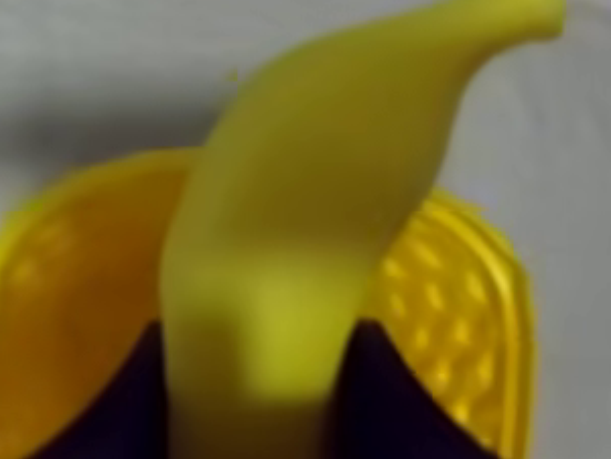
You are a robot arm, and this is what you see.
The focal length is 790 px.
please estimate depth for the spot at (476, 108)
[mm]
371
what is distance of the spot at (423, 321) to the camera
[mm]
293
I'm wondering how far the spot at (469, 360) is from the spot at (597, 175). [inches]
6.4
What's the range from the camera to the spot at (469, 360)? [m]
0.276
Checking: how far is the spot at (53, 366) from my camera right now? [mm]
209
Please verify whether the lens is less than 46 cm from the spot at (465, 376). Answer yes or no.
Yes.
